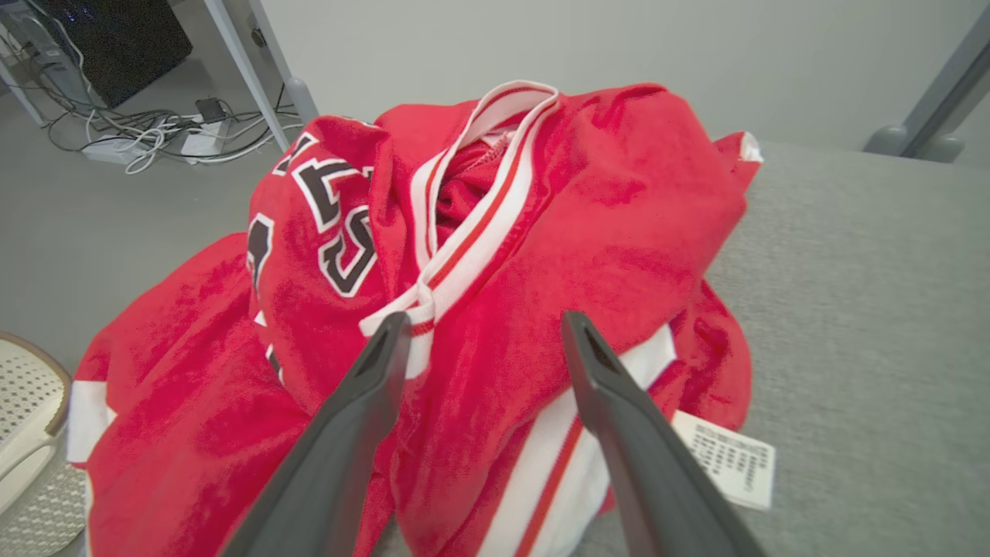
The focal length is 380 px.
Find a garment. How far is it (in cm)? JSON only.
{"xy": [496, 211], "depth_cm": 15.1}
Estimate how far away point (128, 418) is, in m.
0.151
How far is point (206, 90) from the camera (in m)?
1.396
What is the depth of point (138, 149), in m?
1.290
